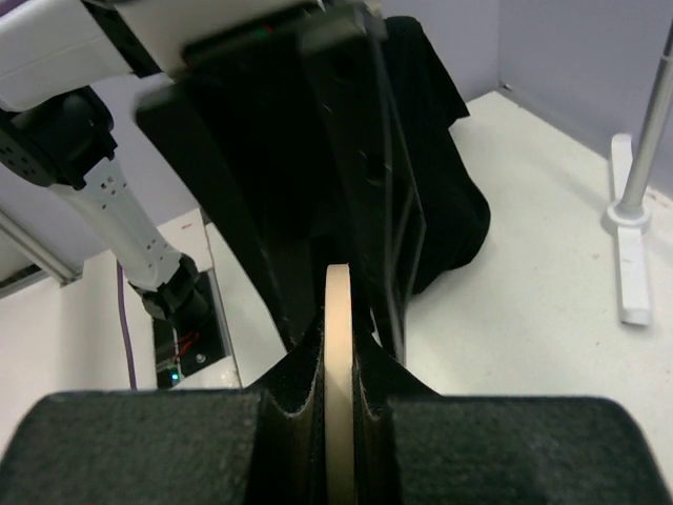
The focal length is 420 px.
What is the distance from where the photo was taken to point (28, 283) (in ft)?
2.888

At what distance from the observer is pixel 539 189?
697 millimetres

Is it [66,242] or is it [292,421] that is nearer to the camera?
[292,421]

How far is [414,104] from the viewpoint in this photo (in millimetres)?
656

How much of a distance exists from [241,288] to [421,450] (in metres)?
0.718

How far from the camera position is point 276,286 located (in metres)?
0.167

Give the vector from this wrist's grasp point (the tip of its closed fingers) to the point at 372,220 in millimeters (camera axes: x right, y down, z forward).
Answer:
(11, -31, -4)

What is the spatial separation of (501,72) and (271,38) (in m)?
0.949

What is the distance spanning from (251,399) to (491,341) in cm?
55.9

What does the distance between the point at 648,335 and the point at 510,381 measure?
0.178m

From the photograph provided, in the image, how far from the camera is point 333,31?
11.8 centimetres

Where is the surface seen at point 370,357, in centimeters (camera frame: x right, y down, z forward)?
(0.6, 2.3, 9.9)

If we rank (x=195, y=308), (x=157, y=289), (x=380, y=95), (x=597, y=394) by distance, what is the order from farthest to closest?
1. (x=195, y=308)
2. (x=157, y=289)
3. (x=597, y=394)
4. (x=380, y=95)

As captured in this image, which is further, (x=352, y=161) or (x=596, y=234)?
(x=596, y=234)

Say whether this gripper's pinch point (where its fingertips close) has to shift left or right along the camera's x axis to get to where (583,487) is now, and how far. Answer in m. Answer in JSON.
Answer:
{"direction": "right", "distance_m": 0.019}

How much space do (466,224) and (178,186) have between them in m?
0.578

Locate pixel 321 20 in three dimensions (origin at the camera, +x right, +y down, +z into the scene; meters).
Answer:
(-0.007, -0.071, 0.123)

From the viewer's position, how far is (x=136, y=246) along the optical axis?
0.512 m

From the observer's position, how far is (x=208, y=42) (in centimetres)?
13.6

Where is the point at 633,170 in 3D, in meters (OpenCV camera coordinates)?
(0.382, -0.116, 0.541)

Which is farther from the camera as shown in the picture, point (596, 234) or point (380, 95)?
point (596, 234)

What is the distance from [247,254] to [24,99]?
323 millimetres

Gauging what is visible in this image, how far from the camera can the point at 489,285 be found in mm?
603

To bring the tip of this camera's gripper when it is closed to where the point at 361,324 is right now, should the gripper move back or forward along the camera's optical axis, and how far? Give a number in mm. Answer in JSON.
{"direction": "back", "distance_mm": 24}

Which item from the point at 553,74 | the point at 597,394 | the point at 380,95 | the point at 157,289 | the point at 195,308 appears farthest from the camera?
the point at 553,74

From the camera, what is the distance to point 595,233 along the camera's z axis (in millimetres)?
615

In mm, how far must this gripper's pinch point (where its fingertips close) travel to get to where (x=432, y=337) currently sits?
451
